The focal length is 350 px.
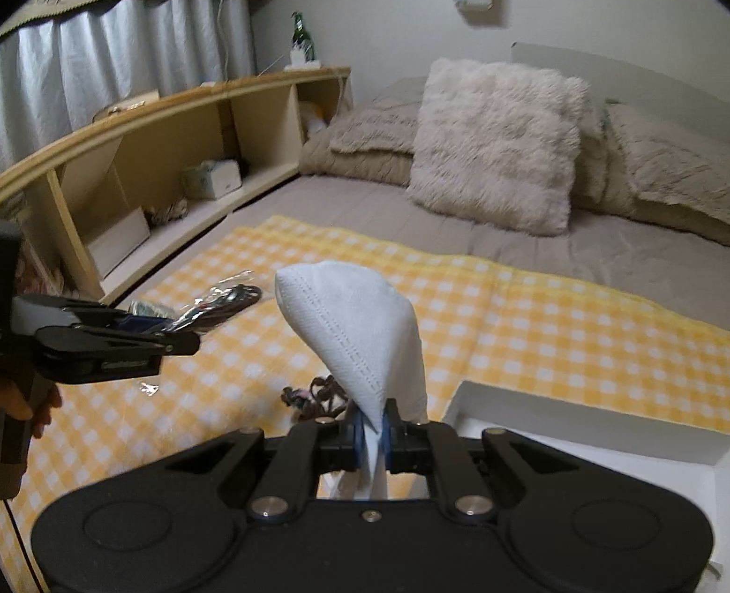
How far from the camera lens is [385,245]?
597mm

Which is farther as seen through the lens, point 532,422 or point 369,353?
point 532,422

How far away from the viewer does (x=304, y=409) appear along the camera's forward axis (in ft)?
0.948

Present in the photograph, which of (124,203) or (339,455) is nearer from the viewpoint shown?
(339,455)

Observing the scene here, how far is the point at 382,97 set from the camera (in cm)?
85.6

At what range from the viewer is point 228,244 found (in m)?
0.623

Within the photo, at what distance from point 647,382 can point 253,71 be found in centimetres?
140.3

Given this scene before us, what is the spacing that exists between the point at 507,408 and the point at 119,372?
0.972ft

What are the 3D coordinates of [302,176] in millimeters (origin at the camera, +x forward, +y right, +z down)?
(941, -178, -342)

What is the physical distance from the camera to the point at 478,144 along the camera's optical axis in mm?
602

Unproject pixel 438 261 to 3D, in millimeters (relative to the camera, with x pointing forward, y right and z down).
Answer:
(544, 115, -56)

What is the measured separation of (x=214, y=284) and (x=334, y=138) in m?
0.532

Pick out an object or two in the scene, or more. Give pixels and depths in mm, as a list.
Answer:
- bag [227, 299]: 267 mm
- open white box [578, 439]: 257 mm
- white face mask [353, 332]: 126 mm

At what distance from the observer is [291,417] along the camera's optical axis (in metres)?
0.332

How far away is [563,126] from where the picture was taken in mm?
531

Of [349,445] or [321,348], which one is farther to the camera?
[321,348]

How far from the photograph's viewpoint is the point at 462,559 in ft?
0.135

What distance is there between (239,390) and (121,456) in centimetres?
15.9
